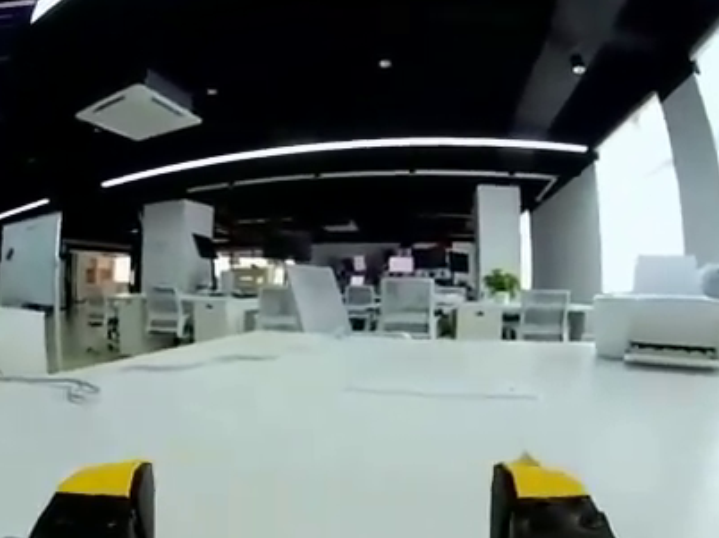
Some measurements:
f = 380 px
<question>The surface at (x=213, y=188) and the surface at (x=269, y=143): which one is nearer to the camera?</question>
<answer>The surface at (x=269, y=143).</answer>
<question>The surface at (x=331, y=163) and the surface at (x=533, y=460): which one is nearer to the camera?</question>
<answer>The surface at (x=533, y=460).</answer>
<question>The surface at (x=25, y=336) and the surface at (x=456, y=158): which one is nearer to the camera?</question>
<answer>The surface at (x=25, y=336).</answer>
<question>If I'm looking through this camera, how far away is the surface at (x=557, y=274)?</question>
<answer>17 feet.</answer>
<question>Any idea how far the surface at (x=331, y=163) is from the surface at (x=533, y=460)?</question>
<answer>16 feet.</answer>
